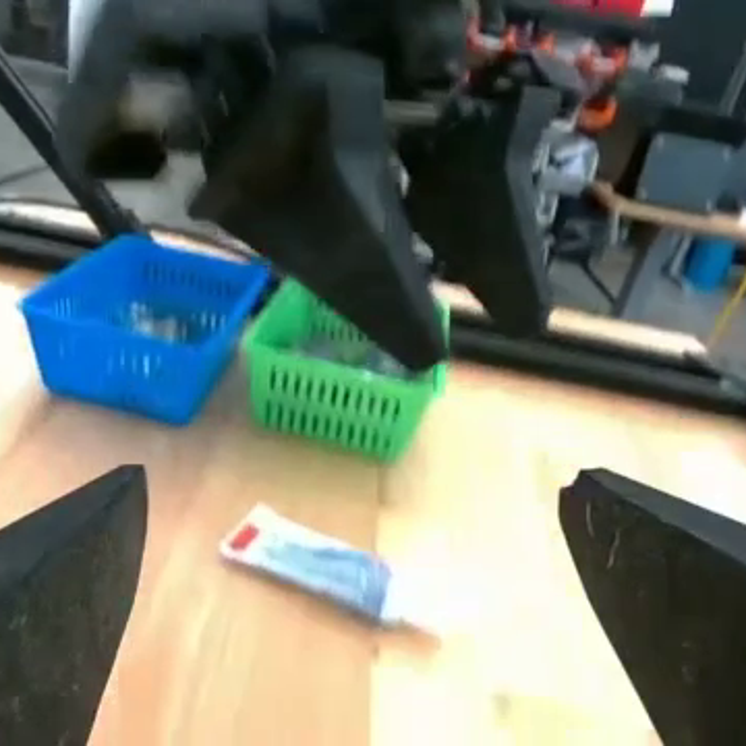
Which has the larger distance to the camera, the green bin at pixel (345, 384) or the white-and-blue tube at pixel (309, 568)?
green bin
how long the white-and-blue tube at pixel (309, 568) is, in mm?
101
